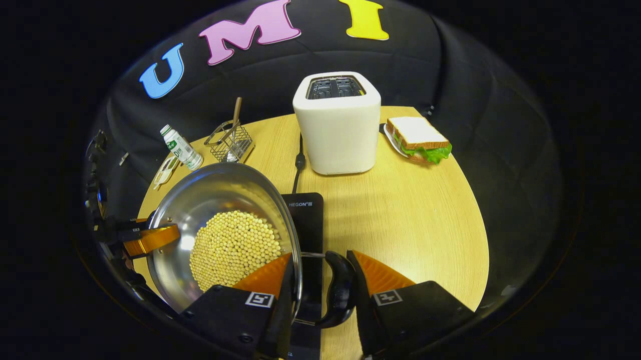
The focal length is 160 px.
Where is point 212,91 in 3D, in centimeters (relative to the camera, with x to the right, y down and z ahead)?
(-45.4, -43.6, 44.4)

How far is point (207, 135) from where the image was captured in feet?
2.087

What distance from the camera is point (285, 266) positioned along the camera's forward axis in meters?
0.103

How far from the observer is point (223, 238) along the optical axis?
0.183m

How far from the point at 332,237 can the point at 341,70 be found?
1.995ft

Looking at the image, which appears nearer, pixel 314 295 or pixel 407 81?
pixel 314 295

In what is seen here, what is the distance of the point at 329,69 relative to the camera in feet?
1.467

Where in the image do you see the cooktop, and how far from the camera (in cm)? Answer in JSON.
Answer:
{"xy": [308, 220], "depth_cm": 20.6}

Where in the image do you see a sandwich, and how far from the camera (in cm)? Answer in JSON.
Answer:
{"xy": [418, 140], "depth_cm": 24.6}

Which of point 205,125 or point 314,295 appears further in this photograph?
point 205,125

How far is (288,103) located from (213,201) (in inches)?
21.22

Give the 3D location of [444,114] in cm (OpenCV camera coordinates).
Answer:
(59.6, -38.4, 54.3)

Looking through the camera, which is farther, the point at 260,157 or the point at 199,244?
the point at 260,157

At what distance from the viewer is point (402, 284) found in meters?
0.070

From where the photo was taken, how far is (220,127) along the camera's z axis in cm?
35.0

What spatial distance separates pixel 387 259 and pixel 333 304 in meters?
0.147

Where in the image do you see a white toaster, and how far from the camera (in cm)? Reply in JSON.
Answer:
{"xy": [338, 125], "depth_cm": 19.2}

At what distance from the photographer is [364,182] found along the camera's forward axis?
279 millimetres

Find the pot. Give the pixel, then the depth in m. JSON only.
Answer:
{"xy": [210, 192], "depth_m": 0.196}

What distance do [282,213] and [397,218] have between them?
18.4cm

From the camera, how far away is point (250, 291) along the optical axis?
0.062 meters
